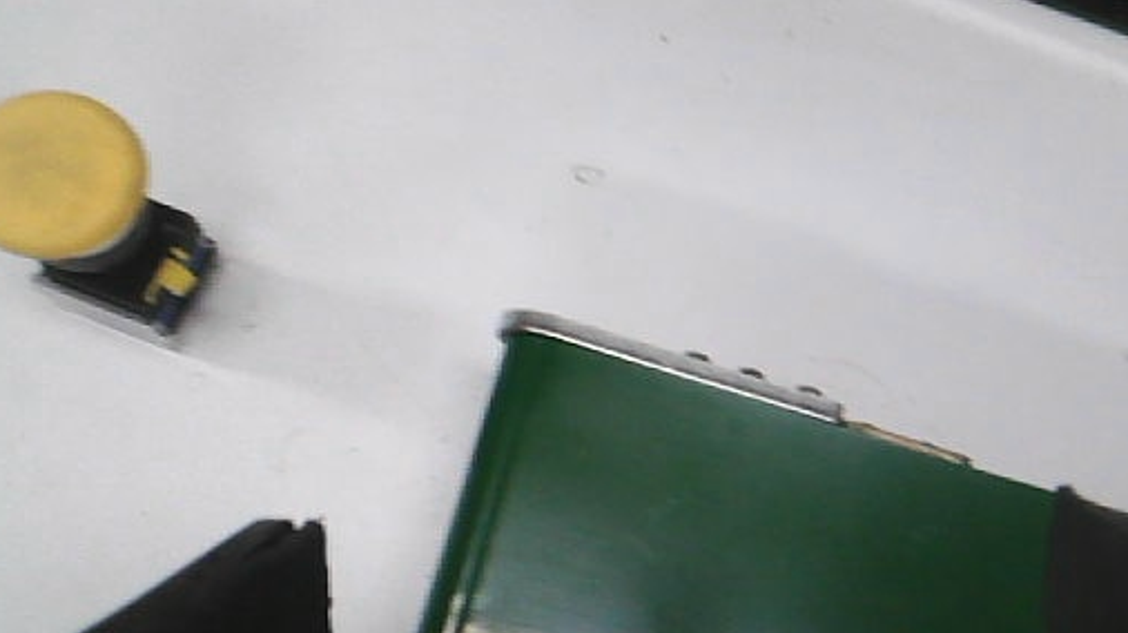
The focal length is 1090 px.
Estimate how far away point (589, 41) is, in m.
0.349
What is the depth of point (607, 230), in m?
0.330
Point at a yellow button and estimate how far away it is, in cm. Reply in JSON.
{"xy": [56, 161], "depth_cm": 23.6}
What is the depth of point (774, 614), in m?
0.239
